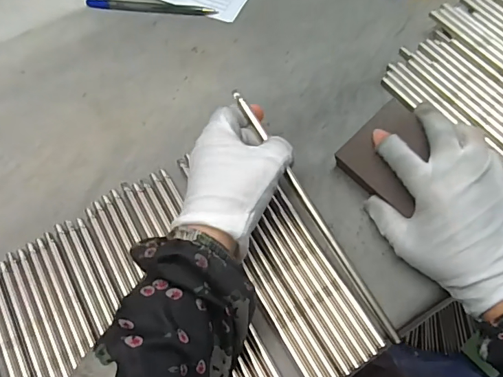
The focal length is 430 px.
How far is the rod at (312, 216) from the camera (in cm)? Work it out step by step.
Endpoints: (233, 92), (397, 344)
Actual size: about 22.7 cm
Size in the image = sqrt((397 - 233)^2 + (344 - 92)^2) = 301 px
Depth = focal length * actual size / size in the image = 430 * 22.7 / 301 = 32.4 cm
